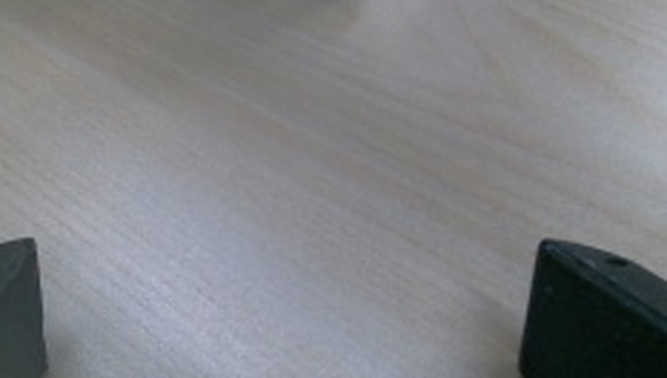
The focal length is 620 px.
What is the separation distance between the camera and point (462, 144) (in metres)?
0.131

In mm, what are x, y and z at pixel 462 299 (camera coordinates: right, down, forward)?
(22, 19, 112)

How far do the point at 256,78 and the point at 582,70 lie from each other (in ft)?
0.230

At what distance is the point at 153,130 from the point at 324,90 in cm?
3.7

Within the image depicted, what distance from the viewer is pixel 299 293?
0.108 metres

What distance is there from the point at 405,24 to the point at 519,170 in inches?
1.70

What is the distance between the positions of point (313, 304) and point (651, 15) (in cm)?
10.8

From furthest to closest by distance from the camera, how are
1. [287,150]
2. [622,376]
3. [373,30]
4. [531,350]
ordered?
[373,30] > [287,150] > [531,350] > [622,376]

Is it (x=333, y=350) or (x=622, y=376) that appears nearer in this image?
(x=622, y=376)

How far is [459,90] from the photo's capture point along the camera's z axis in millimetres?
139

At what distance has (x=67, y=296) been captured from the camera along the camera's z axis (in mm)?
101

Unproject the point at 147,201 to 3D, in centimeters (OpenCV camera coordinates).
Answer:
(-3.5, 0.2, 11.3)

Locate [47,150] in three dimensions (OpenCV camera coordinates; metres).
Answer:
(-0.056, -0.008, 0.117)

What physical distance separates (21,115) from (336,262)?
7.0 cm

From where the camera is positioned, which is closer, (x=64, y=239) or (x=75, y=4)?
(x=64, y=239)

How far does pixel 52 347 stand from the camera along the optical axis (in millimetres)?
96

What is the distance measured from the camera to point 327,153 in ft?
0.411

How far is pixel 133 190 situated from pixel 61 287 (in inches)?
0.91

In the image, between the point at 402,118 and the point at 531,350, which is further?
the point at 402,118

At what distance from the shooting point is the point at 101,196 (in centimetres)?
11.3

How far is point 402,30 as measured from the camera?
0.481ft

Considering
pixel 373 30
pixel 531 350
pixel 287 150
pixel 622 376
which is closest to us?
pixel 622 376

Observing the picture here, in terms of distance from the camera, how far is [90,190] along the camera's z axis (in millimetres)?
113
